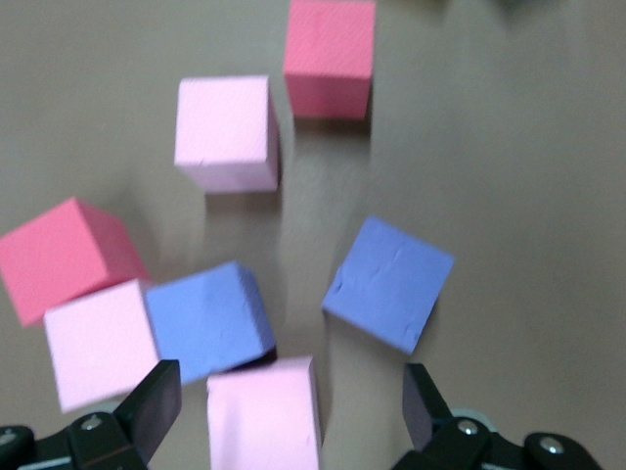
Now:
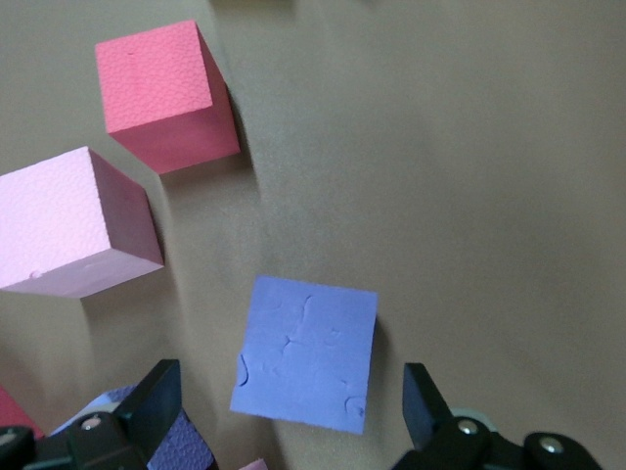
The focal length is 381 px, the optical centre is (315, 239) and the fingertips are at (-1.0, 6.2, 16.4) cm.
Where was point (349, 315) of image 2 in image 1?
[430, 267]
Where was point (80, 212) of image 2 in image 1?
[249, 127]
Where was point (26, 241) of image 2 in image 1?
[205, 134]
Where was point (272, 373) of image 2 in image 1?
[359, 289]
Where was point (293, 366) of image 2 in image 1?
[377, 289]
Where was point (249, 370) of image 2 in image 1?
[344, 282]
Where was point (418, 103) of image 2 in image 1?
[521, 126]
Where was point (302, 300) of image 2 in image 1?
[398, 244]
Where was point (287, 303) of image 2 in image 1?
[386, 242]
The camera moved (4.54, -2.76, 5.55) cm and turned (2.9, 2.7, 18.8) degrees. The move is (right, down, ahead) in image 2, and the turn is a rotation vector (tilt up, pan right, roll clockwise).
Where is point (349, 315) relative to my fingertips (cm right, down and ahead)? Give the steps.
Match in image 1: (430, 267)
Lens distortion: small
With the camera's turn undone = (430, 267) rotated by (-2.9, -2.7, -18.8) degrees = (417, 250)
Shift in x = 417 - 349 = 68 px
Pixels from centre = 417 - 315 = 102 px
Depth = (focal length · move right - pixels from centre · move ahead) / shift = (381 · 4.54 - 102 · 5.55) / 68 = (1729.74 - 566.1) / 68 = 1163.64 / 68 = 17.1 cm
Right of the camera = (x - centre x) · depth / focal length = (349 - 315) · 17.1 / 381 = 1.5 cm
Down from the camera = (y - centre y) · depth / focal length = (315 - 239) · 17.1 / 381 = 3.4 cm
From the fingertips = (right, down, depth) - fingertips = (1.5, 3.4, 17.1) - (-1.0, 6.2, 16.4) = (2.5, -2.8, 0.7) cm
Between the fingers? no
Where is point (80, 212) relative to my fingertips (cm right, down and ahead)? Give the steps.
Match in image 1: (249, 127)
Lens distortion: small
With the camera's turn undone = (249, 127) rotated by (-2.9, -2.7, -18.8) degrees = (202, 176)
Shift in x = 202 - 80 = 122 px
Pixels from centre = 202 - 315 = -113 px
Depth = (focal length · move right - pixels from centre · move ahead) / shift = (381 · 4.54 - (-113) · 5.55) / 122 = (1729.74 - (-627.15)) / 122 = 2356.89 / 122 = 19.3 cm
Right of the camera ≈ -12.1 cm
Down from the camera ≈ -1.4 cm
From the fingertips = (right, down, depth) - fingertips = (-12.1, -1.4, 19.3) - (-1.0, 6.2, 16.4) = (-11.1, -7.6, 2.9) cm
Between the fingers? no
